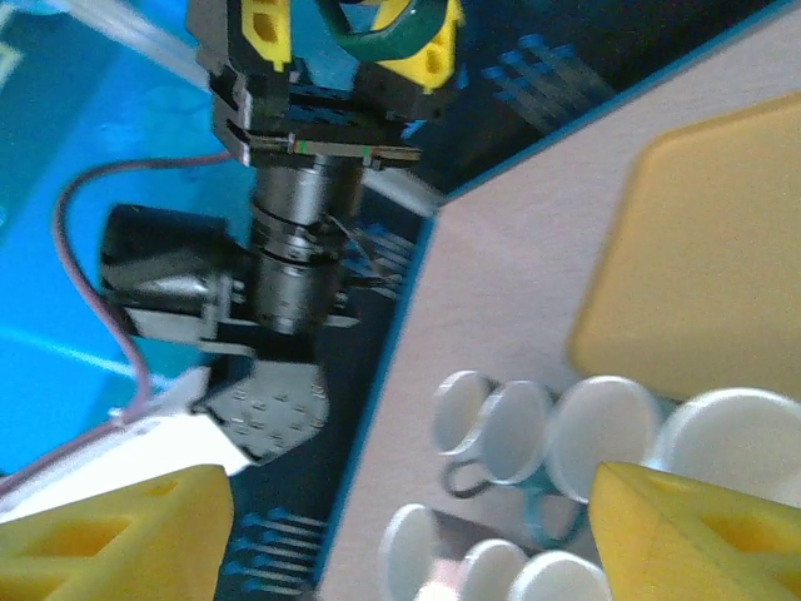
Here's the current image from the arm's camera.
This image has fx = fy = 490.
> Which gripper side, left or right, should face away from the mug @ (507, 438) for a sideways push, as the camera sees it?
left
> Which answer, left or right, is the mistaken side of the gripper where the handle @ (463, 493) sits in the camera view?
left
